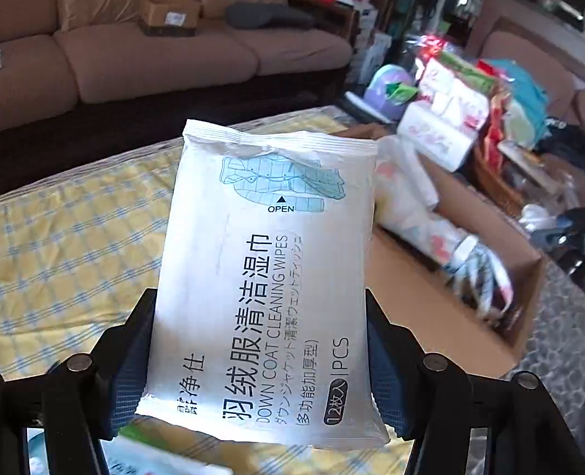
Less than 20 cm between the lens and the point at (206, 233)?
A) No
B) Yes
B
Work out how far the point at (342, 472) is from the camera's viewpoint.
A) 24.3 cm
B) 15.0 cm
A
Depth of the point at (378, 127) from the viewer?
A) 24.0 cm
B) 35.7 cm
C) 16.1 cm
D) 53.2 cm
D
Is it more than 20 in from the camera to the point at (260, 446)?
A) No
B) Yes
A
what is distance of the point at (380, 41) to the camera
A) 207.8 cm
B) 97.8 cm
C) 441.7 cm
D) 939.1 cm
A
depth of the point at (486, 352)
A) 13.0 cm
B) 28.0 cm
B
